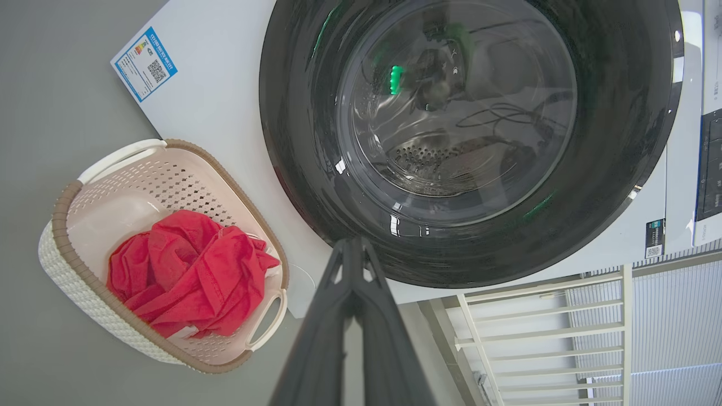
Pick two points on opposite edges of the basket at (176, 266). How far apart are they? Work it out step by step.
Actual span: about 28.4 cm
Edges: (87, 169), (254, 351)
Span in pixels = sqrt((254 - 87)^2 + (351 - 169)^2) = 247 px
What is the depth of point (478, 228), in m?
0.380
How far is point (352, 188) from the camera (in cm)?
40.2
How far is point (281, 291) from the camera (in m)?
0.437
